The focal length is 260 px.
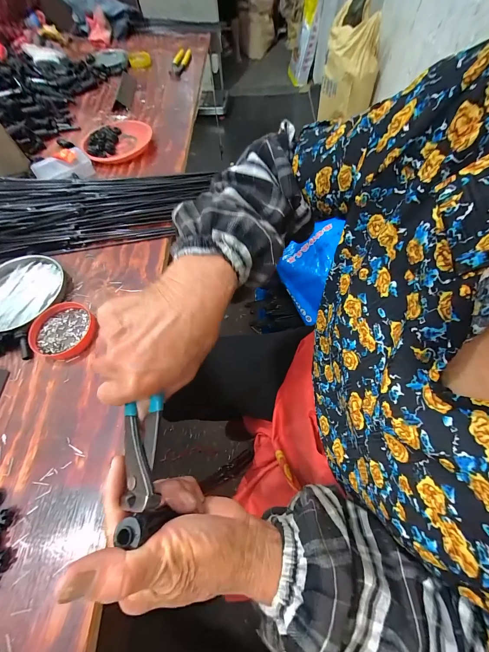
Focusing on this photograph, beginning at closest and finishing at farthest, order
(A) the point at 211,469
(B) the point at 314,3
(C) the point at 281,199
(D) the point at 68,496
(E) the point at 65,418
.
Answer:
(C) the point at 281,199 → (D) the point at 68,496 → (E) the point at 65,418 → (A) the point at 211,469 → (B) the point at 314,3

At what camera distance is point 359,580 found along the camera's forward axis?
186 millimetres

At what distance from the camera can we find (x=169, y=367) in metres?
0.176

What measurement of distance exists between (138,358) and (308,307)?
859mm

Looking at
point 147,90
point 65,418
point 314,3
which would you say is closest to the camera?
point 65,418

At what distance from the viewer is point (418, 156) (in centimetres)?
17.5

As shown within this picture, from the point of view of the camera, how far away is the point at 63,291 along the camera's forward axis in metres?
0.394

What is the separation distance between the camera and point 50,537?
0.823ft

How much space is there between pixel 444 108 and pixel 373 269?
0.102 metres

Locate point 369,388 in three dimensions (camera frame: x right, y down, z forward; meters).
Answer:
(0.105, 0.053, 0.215)

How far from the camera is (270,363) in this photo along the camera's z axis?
46.5 cm

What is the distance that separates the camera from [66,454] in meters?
0.285

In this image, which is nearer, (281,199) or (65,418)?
(281,199)

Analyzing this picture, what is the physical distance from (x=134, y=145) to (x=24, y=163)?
8.81 inches

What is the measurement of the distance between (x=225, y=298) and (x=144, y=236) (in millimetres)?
323

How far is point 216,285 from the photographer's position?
194 mm

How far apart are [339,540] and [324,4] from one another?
2790mm

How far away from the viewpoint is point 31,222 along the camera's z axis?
1.396 feet

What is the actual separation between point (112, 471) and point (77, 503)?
133mm

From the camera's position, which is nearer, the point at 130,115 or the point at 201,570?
the point at 201,570

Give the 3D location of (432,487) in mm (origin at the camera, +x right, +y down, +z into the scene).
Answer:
(119, 102, 162)

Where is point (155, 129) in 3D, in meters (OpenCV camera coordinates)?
(-0.201, -0.445, 0.581)

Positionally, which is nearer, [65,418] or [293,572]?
[293,572]
